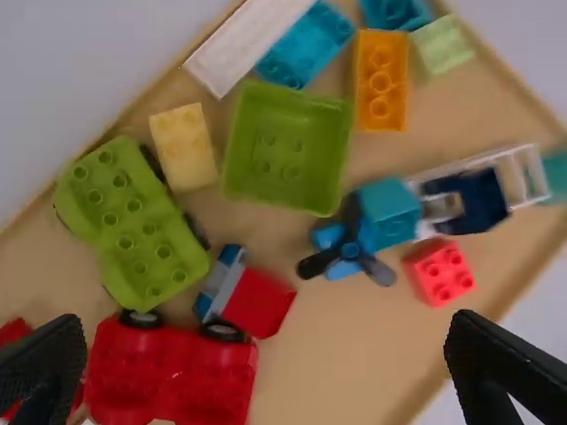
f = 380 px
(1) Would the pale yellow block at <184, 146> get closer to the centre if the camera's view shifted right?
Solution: No
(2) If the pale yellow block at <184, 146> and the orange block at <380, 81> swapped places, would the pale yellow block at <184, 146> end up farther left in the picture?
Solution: No
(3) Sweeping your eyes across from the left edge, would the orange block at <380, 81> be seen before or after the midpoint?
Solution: After
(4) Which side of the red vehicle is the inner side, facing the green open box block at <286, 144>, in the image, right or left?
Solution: Right
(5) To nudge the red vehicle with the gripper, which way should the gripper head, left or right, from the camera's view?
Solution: Left
